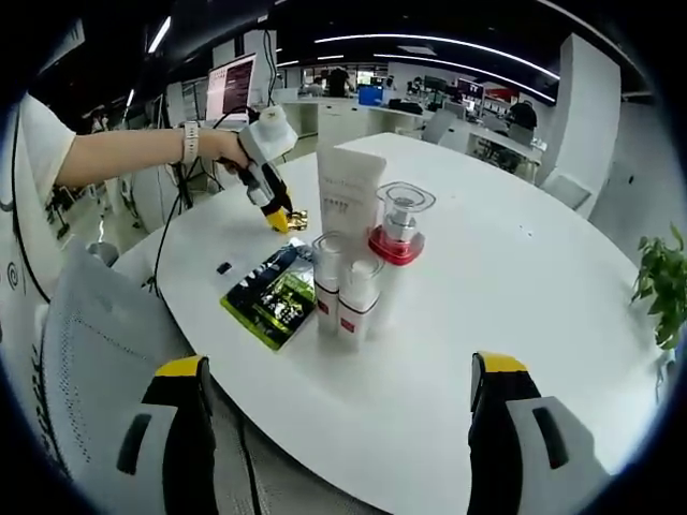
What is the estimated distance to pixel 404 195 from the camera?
15.1cm

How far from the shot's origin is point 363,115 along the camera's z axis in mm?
2200

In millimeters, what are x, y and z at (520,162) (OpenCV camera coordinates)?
(2466, -1308, 2176)

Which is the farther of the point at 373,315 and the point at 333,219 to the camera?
the point at 373,315

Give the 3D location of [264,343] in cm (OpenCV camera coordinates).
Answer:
(-8.5, 9.7, 23.4)

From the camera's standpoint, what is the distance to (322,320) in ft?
0.767

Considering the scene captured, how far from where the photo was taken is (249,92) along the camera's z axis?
46.8cm

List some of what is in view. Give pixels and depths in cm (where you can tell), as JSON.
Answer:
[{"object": "clear cap", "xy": [400, 221]}, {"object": "dark flat sachet", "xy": [275, 291], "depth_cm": 28.8}, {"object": "small golden packet", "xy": [300, 221], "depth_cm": 40.6}, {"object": "round white worktop", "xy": [516, 322], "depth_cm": 24.7}, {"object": "tall white tube", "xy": [351, 192], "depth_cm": 16.8}]

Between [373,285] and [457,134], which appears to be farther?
[457,134]

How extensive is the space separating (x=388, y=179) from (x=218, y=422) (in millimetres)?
603

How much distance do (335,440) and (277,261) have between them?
0.826ft

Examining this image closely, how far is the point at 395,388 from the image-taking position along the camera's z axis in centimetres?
19.9

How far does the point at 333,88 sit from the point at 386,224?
443.2 cm

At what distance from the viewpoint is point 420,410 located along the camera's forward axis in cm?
17.9

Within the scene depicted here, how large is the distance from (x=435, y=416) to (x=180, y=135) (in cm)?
45.6

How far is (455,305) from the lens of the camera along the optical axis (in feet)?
0.902

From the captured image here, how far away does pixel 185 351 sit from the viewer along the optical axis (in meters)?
0.223

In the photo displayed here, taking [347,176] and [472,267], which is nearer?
[347,176]
